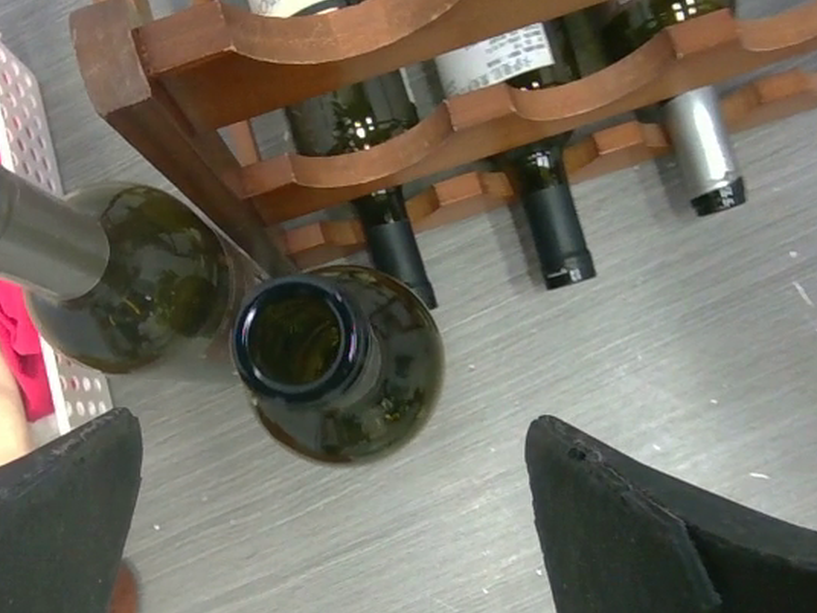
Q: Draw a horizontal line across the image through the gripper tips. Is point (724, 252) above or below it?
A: above
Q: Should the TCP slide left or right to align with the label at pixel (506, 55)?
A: right
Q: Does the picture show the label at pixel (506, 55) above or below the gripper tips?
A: above
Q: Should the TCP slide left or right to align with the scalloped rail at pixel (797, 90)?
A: right
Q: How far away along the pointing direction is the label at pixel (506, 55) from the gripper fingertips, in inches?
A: ~10.2 in
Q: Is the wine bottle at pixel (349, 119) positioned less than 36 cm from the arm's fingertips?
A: yes
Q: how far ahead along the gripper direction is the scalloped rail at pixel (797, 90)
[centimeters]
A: ~26.3 cm
